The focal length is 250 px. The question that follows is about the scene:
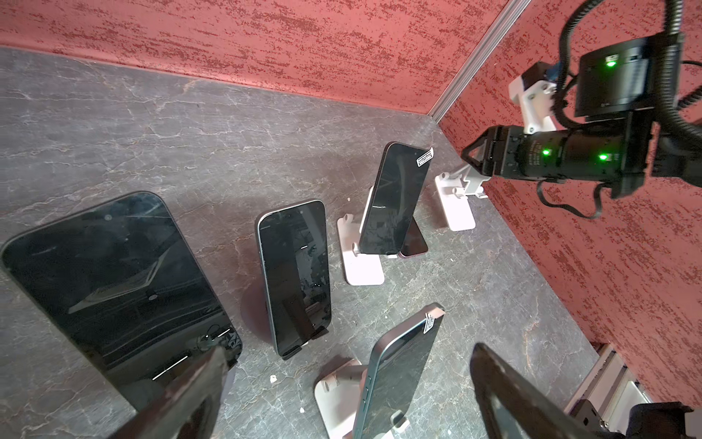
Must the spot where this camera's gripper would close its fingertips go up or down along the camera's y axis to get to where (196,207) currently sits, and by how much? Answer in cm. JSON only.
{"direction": "up", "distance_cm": 6.2}

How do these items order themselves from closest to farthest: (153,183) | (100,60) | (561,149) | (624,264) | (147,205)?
(147,205) < (561,149) < (153,183) < (100,60) < (624,264)

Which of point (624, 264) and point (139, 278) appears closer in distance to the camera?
point (139, 278)

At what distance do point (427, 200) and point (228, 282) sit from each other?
0.431 meters

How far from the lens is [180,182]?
1.121ft

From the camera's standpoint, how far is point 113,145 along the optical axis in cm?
32.9

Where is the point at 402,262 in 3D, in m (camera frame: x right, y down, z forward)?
(0.094, 0.074, 0.433)

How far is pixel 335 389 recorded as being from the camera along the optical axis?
28.1cm

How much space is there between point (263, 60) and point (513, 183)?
69.7 centimetres

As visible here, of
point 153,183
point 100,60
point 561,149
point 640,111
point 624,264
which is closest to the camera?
point 640,111

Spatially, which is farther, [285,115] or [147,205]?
[285,115]

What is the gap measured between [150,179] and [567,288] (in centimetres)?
88.4

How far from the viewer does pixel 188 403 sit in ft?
0.239

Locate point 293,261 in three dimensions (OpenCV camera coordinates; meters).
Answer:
(-0.052, 0.039, 0.234)

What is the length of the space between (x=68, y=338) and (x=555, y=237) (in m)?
0.834

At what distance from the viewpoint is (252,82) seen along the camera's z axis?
53.6 centimetres

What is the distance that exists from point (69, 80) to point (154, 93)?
9.7 cm

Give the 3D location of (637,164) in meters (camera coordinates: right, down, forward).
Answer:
(0.288, -0.050, 0.244)

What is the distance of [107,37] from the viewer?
39.3 centimetres

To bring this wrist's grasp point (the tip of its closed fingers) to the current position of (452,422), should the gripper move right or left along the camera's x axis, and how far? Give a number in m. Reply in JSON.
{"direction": "right", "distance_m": 0.137}

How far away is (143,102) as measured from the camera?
15.14 inches

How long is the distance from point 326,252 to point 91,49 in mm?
506

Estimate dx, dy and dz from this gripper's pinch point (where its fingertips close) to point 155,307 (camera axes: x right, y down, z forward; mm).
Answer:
(-128, 5, 68)

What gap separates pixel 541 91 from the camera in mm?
334

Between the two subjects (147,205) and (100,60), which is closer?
(147,205)

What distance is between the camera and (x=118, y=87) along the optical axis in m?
0.380

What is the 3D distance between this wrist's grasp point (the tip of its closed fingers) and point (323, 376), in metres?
0.233
